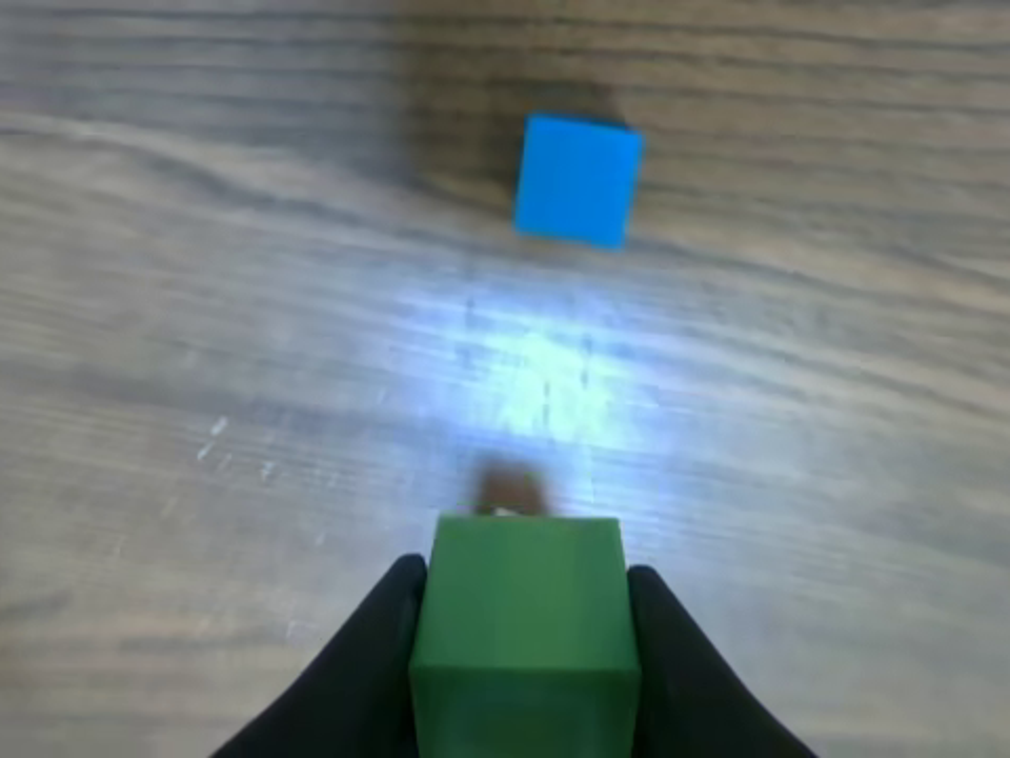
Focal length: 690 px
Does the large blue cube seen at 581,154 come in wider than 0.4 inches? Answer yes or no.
yes
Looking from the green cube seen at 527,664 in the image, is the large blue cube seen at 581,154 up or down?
up
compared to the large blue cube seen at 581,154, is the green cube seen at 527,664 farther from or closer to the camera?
closer
